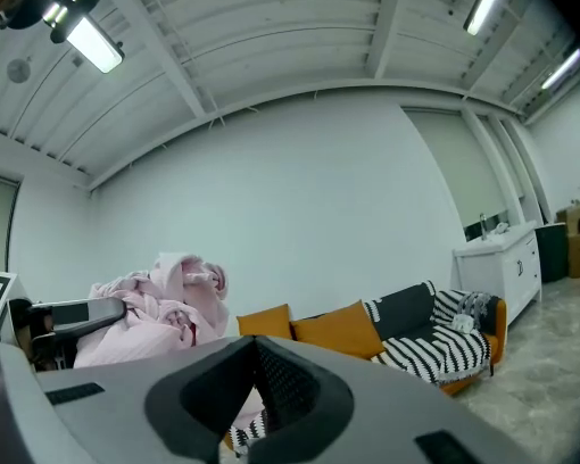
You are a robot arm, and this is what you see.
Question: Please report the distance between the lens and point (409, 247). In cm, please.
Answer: 128.9 cm

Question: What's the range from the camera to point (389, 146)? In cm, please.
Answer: 148.6 cm

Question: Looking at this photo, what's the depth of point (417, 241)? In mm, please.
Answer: 1297 mm

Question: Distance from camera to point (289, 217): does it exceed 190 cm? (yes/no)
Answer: No

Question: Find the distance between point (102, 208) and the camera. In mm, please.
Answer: 1490 mm

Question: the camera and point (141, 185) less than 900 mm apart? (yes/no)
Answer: No

